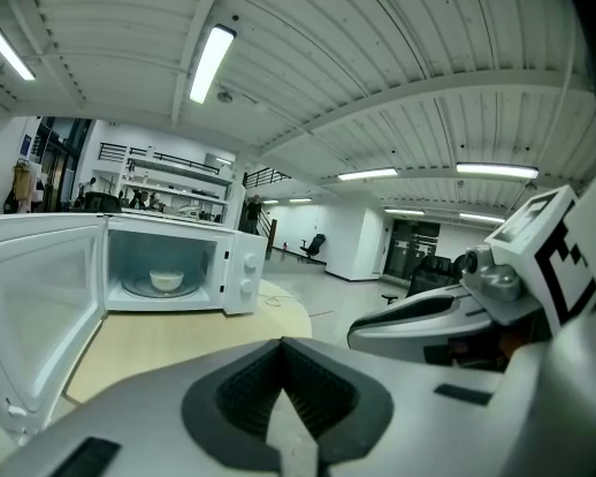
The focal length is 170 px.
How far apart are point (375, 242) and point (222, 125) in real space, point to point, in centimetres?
518.3

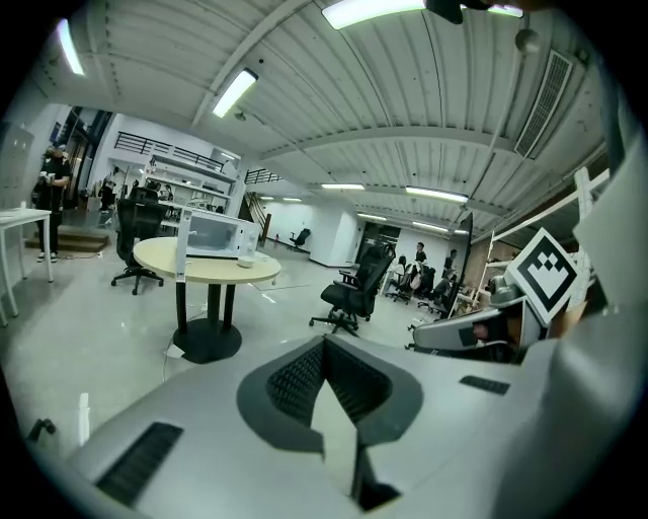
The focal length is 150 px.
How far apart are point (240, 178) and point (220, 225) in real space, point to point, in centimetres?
335.5

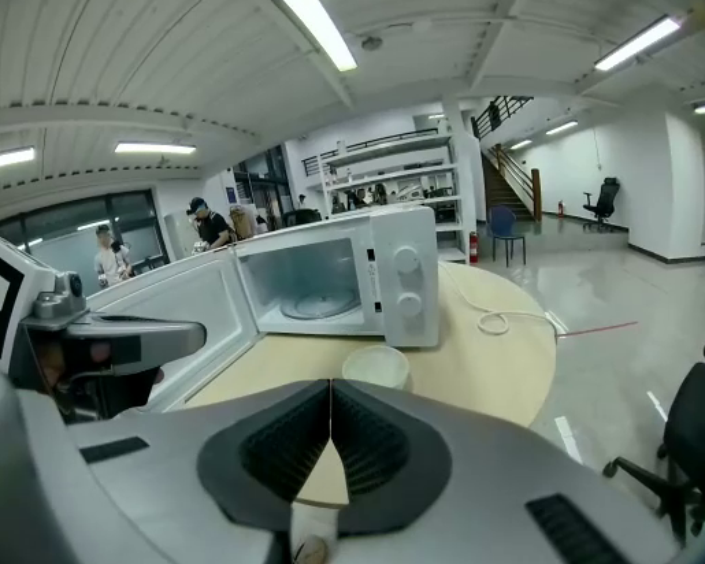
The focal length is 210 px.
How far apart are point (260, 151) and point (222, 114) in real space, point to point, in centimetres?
122.1

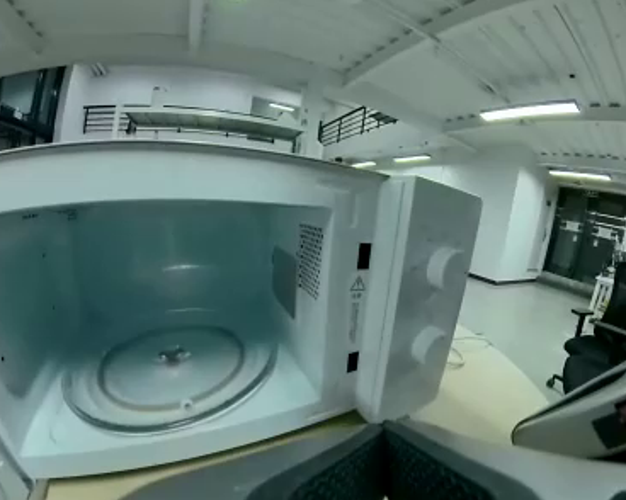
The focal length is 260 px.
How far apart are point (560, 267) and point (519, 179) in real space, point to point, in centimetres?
240.1

